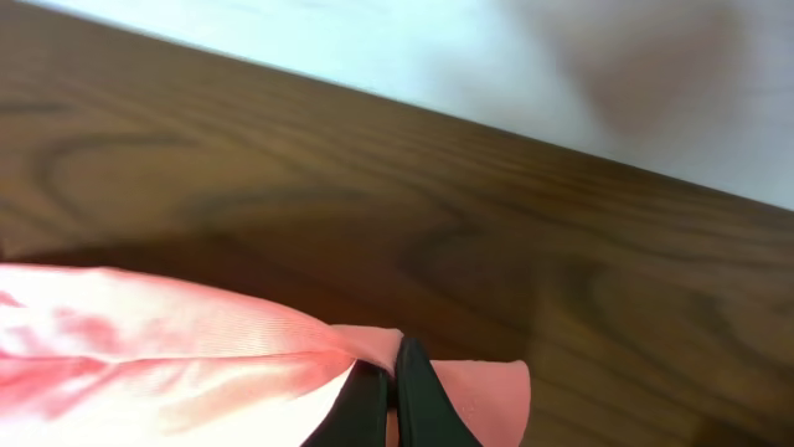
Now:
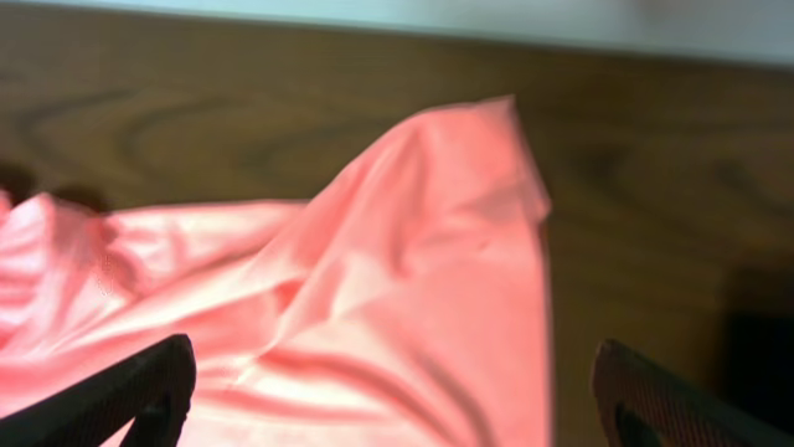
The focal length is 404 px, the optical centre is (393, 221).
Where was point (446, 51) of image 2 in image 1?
[429, 131]
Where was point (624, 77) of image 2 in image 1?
[609, 191]
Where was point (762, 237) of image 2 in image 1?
[737, 387]
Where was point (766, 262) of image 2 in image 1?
[740, 416]
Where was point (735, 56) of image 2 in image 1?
[717, 189]
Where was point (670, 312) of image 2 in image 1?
out of view
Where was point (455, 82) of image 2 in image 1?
[435, 166]
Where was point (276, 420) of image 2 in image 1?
out of view
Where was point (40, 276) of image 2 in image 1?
out of view
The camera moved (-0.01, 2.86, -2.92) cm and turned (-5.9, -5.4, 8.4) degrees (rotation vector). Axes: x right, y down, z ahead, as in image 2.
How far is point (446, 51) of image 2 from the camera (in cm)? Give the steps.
Same point in image 1: (429, 131)
Lens distortion: small
With the camera's turn undone = (429, 131) rotated by (5.9, 5.4, -8.4) degrees = (452, 78)
Disparity in y = 78 - 51 = 27 px
Pixels from centre = 78 - 221 = -143 px
Depth = (focal length × move down - pixels from centre × move ahead) / disparity = (404 × 2.86 - (-143) × (-2.92)) / 27 = (1155.44 - 417.56) / 27 = 737.88 / 27 = 27.3 cm
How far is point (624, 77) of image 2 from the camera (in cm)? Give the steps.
Same point in image 1: (609, 191)
Lens distortion: small
With the camera's turn undone = (609, 191) rotated by (5.9, 5.4, -8.4) degrees = (655, 109)
Disparity in y = 109 - 77 = 32 px
Pixels from centre = 109 - 221 = -112 px
Depth = (focal length × move down - pixels from centre × move ahead) / disparity = (404 × 2.86 - (-112) × (-2.92)) / 32 = (1155.44 - 327.04) / 32 = 828.4 / 32 = 25.9 cm
